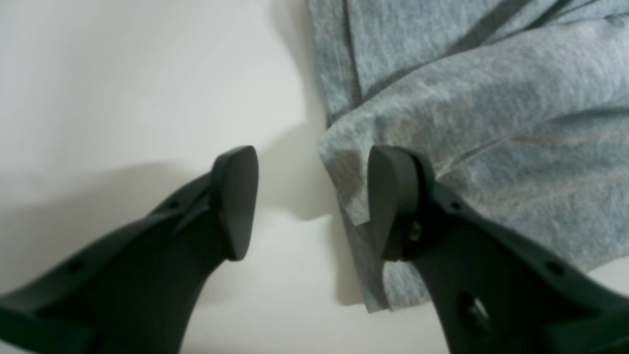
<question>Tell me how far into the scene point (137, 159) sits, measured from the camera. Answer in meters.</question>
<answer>approx. 0.155 meters</answer>
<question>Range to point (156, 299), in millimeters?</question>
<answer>approx. 64 millimeters</answer>
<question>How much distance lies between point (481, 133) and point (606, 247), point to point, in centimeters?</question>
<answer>approx. 9.9 centimeters</answer>
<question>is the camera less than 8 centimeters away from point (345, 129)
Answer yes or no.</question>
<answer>no</answer>
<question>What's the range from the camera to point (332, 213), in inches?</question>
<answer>approx. 6.2 inches</answer>
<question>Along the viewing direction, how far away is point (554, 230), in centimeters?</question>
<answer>approx. 14.4 centimeters</answer>
